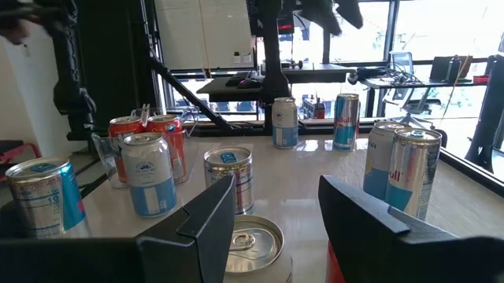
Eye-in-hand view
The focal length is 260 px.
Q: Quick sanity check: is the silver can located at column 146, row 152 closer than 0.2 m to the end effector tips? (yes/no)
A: no
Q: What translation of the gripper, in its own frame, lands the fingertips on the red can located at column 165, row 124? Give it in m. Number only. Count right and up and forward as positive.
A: -0.170, -0.070, 0.331
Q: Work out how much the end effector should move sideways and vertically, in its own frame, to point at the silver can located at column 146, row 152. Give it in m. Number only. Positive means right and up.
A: -0.166, -0.082
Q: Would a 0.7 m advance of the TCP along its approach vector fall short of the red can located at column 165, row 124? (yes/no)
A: no
